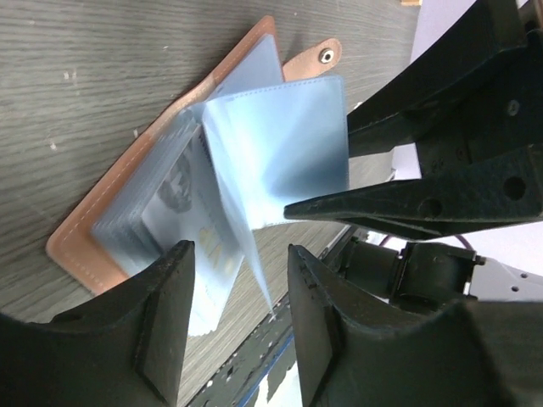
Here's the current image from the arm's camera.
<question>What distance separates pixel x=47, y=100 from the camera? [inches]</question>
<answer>4.2 in</answer>
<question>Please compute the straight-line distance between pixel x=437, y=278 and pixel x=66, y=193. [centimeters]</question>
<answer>38.7 cm</answer>
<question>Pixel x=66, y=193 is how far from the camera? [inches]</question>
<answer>4.7 in</answer>
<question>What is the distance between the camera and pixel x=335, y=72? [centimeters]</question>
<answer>32.2 cm</answer>
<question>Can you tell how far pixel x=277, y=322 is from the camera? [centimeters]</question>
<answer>33.4 cm</answer>
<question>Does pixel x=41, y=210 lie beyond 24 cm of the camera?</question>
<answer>No</answer>
